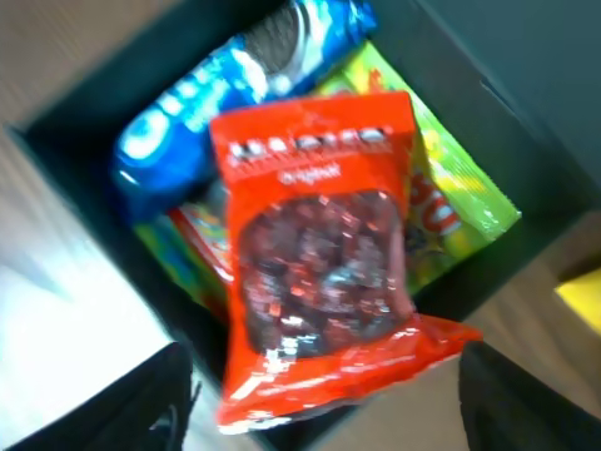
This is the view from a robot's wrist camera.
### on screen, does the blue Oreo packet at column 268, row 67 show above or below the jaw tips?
Above.

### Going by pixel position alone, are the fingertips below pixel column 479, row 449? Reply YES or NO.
NO.

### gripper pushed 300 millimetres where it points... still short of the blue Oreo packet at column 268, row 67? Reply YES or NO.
NO.

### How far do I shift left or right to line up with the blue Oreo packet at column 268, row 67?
Left by 29 millimetres.

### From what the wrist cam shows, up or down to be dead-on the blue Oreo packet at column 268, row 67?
Up.

